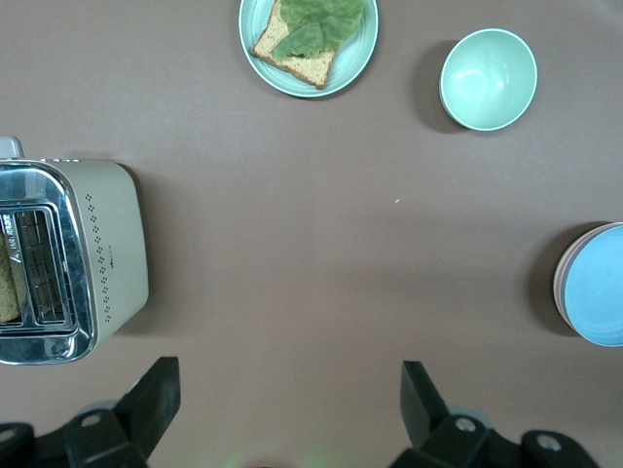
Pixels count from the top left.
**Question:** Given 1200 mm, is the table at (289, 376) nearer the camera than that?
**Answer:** Yes

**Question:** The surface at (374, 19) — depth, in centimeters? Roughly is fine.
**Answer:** Looks like 54 cm.

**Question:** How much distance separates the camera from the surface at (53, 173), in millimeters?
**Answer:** Close to 427 mm.

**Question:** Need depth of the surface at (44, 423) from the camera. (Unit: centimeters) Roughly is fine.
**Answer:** It's roughly 68 cm from the lens.

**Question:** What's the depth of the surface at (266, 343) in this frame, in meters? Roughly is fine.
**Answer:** Around 0.65 m.

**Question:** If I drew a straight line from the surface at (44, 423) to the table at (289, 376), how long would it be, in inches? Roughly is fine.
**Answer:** About 18 in apart.

